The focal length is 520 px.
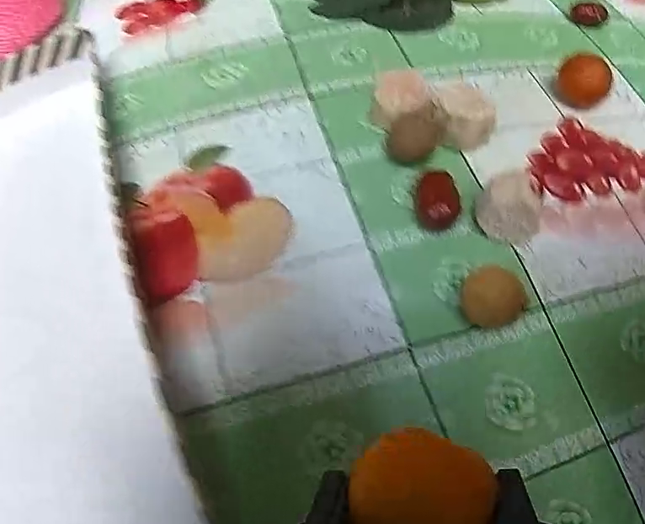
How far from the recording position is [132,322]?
0.190 metres

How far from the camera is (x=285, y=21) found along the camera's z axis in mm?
297

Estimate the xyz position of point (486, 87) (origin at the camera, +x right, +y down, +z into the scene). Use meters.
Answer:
(0.084, -0.097, 0.261)

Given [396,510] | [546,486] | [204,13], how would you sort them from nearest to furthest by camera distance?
[396,510] → [546,486] → [204,13]

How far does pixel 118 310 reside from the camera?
0.633 feet

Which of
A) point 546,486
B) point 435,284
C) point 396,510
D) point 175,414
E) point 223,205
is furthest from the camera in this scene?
point 223,205

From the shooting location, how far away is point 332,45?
281 mm

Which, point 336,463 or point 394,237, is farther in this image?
point 394,237

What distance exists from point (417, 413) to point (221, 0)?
0.291 metres

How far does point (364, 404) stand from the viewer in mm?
176

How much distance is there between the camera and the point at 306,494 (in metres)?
0.161

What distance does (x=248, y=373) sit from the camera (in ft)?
0.604

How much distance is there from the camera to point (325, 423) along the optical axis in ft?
0.569

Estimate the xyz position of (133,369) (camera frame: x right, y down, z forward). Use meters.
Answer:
(-0.071, 0.037, 0.180)

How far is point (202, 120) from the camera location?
0.251m

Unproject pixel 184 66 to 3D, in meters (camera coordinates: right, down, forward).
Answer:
(-0.081, -0.113, 0.277)

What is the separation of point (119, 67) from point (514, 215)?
23.9cm

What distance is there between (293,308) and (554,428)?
10.8cm

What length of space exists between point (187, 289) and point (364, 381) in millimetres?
79

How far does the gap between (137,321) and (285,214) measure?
0.244 ft

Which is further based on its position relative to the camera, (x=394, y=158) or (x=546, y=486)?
(x=394, y=158)

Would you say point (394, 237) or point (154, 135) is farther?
point (154, 135)

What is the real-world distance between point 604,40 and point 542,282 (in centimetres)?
21.6
